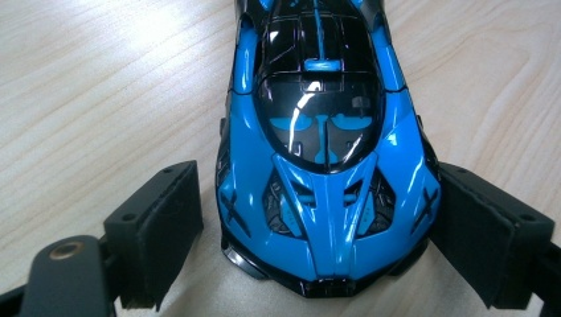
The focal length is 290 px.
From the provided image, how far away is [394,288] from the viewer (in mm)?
91

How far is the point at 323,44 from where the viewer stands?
84mm

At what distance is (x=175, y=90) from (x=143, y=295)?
3.71 inches

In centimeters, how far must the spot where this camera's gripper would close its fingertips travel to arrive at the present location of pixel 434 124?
6.1

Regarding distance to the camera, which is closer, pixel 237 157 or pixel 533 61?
pixel 237 157

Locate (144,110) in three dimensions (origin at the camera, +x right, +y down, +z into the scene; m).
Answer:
(-0.060, -0.021, 0.126)

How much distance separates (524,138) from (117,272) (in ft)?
0.50

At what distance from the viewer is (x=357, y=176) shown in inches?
2.90

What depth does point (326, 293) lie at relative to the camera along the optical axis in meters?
0.07

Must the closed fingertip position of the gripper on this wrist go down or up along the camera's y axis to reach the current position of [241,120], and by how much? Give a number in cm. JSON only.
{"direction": "up", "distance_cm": 1.8}

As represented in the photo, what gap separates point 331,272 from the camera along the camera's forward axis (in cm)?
6.7

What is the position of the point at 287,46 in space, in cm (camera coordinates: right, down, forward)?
(0.2, -3.3, 8.5)

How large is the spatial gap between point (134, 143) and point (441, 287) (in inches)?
4.90

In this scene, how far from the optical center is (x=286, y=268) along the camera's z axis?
0.07 meters

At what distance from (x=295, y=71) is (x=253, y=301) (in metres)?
0.07

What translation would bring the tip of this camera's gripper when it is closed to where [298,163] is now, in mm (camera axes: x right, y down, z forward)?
(-5, -6, -39)

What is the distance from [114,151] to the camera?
116 mm

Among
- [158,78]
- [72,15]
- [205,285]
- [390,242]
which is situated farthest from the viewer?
[72,15]

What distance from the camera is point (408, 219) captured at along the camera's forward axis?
0.07m

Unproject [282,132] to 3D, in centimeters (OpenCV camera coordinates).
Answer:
(0.0, -0.7, 7.7)

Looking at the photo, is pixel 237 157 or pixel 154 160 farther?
pixel 154 160

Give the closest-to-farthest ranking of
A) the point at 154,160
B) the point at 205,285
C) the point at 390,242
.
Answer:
the point at 390,242
the point at 205,285
the point at 154,160

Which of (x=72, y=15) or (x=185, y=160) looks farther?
(x=72, y=15)

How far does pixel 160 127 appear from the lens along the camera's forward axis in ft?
0.40

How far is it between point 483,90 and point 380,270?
0.11 m

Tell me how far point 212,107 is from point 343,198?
0.08 metres

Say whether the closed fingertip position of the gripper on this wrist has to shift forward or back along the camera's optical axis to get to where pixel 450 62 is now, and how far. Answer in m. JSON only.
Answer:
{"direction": "forward", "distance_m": 0.028}
